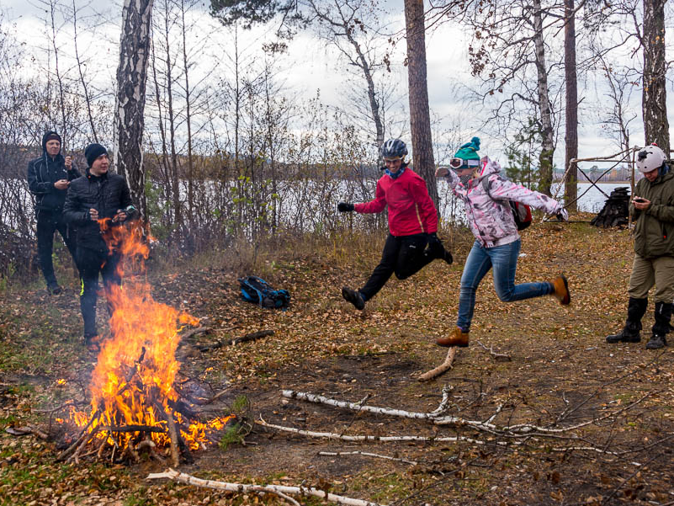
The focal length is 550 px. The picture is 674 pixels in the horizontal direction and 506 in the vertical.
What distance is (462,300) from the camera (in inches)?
238

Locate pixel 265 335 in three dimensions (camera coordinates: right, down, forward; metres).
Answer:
(-1.05, 1.21, 8.13)

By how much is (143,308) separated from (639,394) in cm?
488

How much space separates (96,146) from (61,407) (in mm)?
3023

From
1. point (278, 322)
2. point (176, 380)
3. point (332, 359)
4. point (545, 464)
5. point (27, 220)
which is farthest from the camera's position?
point (27, 220)

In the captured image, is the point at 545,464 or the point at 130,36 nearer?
the point at 545,464

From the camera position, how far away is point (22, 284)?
373 inches

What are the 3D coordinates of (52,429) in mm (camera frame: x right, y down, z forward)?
(-2459, 1528, 4758)

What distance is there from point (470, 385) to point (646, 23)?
30.1 ft

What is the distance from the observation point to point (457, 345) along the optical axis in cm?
617

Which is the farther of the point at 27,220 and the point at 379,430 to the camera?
the point at 27,220

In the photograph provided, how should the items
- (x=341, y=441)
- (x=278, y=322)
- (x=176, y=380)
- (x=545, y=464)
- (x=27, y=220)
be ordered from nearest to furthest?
(x=545, y=464) → (x=341, y=441) → (x=176, y=380) → (x=278, y=322) → (x=27, y=220)

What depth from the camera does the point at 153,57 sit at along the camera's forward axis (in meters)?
13.7

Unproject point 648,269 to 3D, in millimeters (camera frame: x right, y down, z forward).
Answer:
(3573, 193, 6416)

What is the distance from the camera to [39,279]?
9792mm

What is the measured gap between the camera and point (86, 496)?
12.4ft

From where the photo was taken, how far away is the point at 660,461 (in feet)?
12.3

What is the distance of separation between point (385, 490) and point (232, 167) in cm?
1060

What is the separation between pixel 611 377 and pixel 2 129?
35.4 ft

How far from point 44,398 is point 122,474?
2113 mm

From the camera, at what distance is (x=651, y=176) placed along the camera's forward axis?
20.0 ft

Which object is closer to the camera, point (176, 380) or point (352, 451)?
point (352, 451)

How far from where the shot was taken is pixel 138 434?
178 inches
